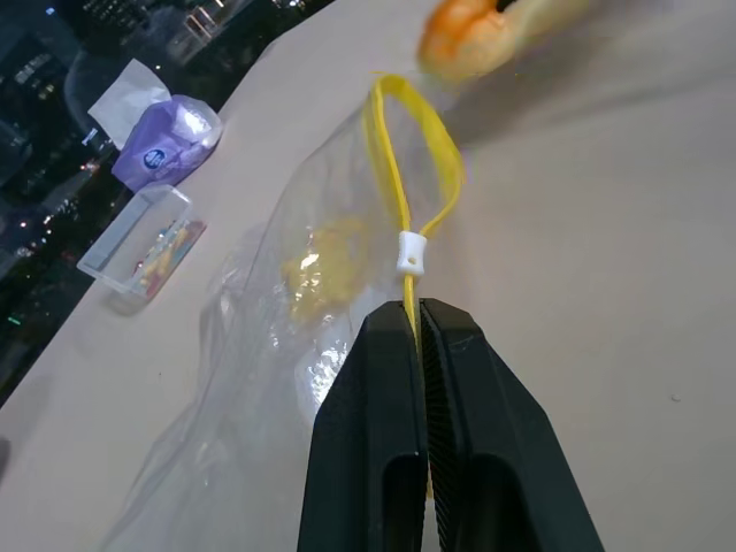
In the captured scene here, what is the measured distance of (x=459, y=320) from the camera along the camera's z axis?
0.083 m

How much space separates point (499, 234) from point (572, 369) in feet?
0.216

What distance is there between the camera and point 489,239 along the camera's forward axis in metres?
0.184

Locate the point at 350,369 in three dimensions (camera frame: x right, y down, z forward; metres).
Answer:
(-0.003, 0.015, 0.077)

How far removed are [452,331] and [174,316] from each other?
0.301m

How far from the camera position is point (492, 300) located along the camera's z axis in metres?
0.166

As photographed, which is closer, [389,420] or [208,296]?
[389,420]

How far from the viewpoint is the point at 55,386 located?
40.5cm

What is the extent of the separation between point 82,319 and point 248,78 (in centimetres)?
43.4

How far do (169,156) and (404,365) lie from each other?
563 millimetres

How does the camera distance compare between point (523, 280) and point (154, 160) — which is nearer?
point (523, 280)

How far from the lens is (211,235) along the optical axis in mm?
395

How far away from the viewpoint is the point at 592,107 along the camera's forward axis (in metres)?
0.194

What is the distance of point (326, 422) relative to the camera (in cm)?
6.7

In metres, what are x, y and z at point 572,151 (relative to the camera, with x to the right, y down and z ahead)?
(0.083, -0.052, 0.186)

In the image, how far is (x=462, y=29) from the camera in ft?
0.627

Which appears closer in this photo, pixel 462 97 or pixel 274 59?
pixel 462 97
